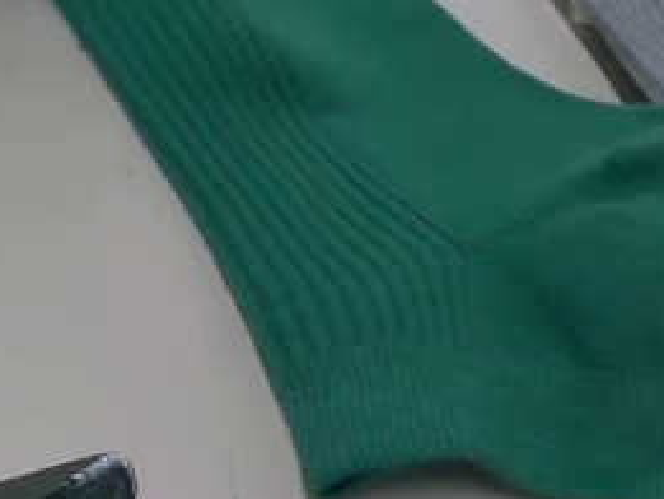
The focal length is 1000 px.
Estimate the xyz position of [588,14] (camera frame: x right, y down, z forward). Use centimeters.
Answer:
(5.8, -5.2, 22.8)

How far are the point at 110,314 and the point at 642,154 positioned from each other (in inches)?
3.73

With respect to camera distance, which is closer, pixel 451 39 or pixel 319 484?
pixel 319 484

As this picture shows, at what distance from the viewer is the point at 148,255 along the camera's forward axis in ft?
0.55

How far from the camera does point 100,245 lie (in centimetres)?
16.6

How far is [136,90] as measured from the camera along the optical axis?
189 millimetres

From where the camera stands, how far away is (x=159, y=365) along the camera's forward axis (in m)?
0.15

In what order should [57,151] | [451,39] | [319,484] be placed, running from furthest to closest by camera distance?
[451,39] > [57,151] > [319,484]

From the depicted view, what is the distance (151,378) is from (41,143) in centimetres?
5.1

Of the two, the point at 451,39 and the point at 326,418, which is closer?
the point at 326,418

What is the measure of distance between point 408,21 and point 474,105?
1.08 inches

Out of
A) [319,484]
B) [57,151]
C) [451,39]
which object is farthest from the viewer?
[451,39]

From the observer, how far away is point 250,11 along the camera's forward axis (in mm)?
203

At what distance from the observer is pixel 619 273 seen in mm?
163

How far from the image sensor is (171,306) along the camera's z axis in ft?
0.53

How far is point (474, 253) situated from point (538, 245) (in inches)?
0.43

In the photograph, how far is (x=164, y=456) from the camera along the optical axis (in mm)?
143

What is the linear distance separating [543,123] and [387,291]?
0.06 metres

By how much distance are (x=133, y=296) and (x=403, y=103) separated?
0.07 meters

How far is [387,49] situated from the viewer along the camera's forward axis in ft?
0.69

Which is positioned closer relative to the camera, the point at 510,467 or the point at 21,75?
the point at 510,467

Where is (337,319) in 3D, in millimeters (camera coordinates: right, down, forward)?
(1, 12, 161)

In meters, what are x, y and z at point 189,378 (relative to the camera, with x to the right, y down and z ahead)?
(-0.022, 0.020, 0.153)
